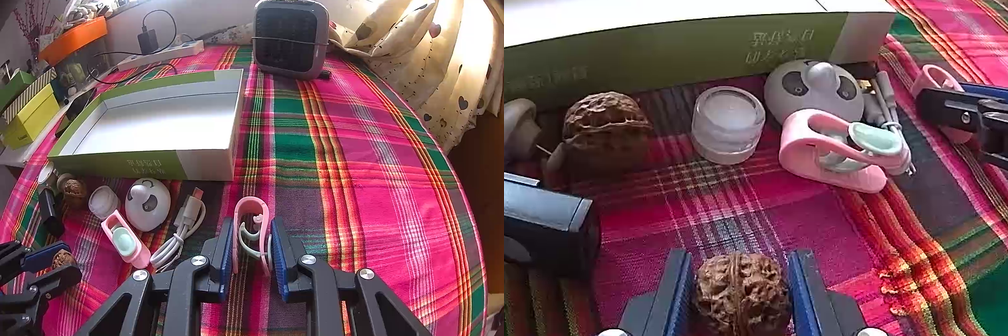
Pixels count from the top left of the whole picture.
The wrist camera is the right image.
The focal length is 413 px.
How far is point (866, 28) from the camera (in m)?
0.200
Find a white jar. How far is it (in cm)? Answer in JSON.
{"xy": [728, 124], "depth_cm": 14.9}
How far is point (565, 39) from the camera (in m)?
0.138
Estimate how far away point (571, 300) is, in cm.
11.4
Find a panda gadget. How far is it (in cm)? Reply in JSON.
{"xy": [814, 91], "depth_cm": 17.0}
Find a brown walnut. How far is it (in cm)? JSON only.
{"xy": [744, 301], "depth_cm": 10.3}
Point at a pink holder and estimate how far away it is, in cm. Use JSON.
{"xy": [833, 154], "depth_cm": 15.0}
